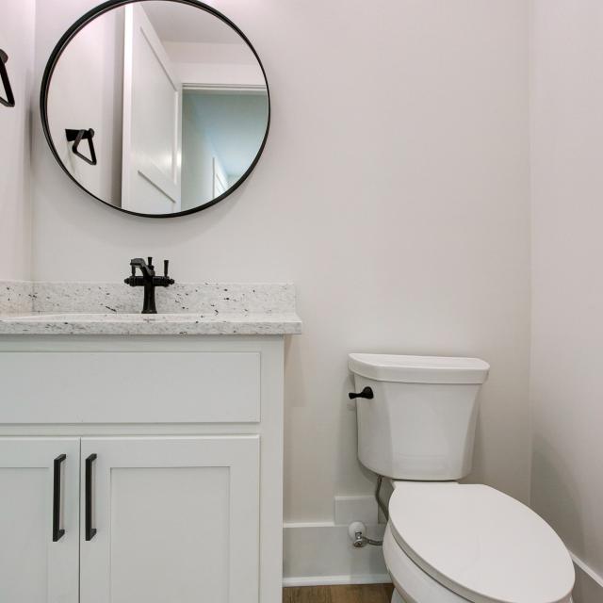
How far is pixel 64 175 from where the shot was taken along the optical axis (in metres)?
1.27

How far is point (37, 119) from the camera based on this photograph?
1253 mm

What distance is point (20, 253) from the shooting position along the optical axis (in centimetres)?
120

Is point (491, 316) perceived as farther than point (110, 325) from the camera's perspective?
Yes

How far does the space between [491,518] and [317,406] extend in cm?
59

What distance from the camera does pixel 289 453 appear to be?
130 cm

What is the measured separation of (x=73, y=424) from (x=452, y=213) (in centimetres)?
125

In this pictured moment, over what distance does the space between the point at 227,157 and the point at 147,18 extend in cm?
51

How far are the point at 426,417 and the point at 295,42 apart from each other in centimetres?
126

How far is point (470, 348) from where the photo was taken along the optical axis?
4.35 ft

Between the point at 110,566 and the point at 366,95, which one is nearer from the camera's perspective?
the point at 110,566

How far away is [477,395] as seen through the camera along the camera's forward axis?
111 cm

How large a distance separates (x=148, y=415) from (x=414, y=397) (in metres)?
0.69

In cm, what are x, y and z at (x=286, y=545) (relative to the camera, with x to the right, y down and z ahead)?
(-5, 80, 128)

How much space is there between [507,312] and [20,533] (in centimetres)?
147

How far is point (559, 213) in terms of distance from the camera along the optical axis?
120 cm

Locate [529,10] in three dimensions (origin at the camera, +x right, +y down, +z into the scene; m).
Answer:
(0.78, -0.99, 1.33)

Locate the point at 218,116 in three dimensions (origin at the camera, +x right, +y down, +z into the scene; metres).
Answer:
(-0.27, -0.61, 1.27)

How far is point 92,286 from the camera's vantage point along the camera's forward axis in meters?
1.25

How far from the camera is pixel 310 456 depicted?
51.2 inches

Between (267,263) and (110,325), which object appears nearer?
(110,325)
